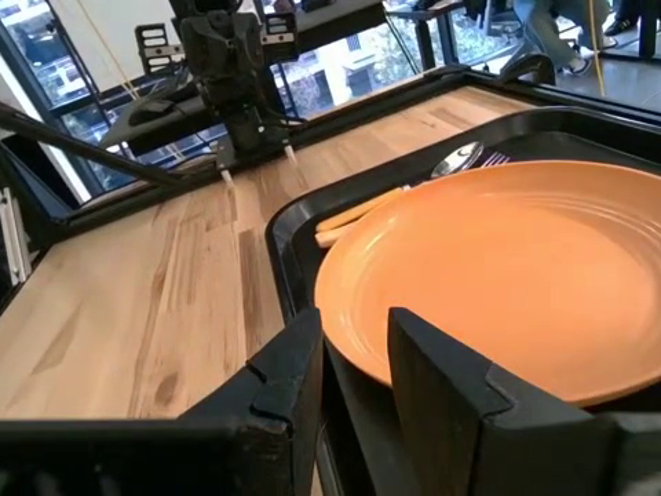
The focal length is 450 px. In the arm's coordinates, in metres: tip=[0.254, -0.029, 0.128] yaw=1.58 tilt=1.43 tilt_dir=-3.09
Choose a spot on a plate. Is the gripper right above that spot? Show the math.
Plate: at (570, 263)
Where the gripper would land: below the image
Offset right in the image ≈ 0.129 m
Offset up in the image ≈ 0.178 m
Image right, in the arm's axes = (cos(yaw), sin(yaw)) = (cos(1.58), sin(1.58)) = (-0.009, 1.000)
Image up, in the arm's axes = (-sin(yaw), cos(yaw)) = (-1.000, -0.009)
Move = offset right × image right + offset up × image up = 0.129 × (-0.009, 1.000) + 0.178 × (-1.000, -0.009) = (-0.179, 0.127) m
Target = tip + move = (0.254, -0.029) + (-0.179, 0.127) = (0.075, 0.098) m
Length of the move = √((-0.179)² + 0.127²) = 0.219 m
Lined up (within 0.02 m)? 0.219 ≥ 0.02, so no
